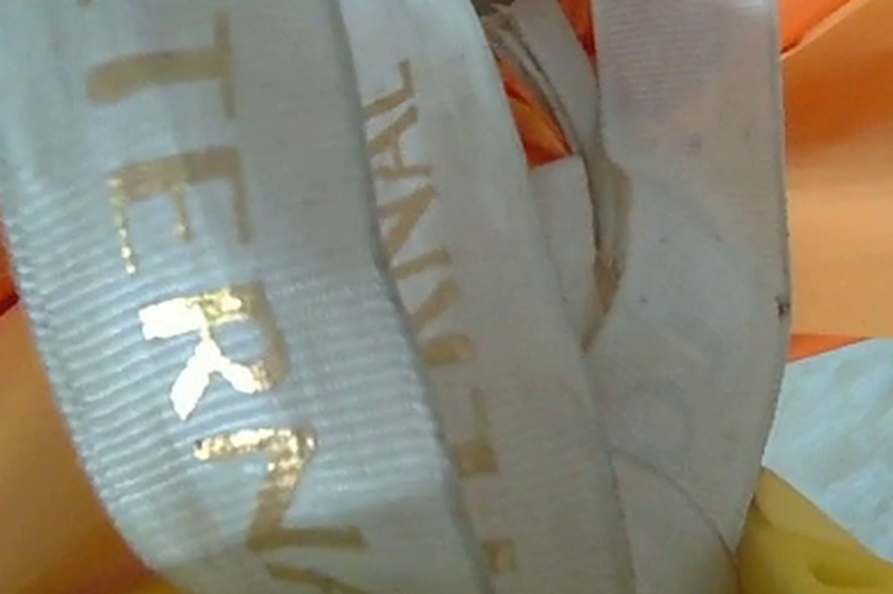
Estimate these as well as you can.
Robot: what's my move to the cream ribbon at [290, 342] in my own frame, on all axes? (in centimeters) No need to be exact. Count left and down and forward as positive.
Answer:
[2, -4, -2]
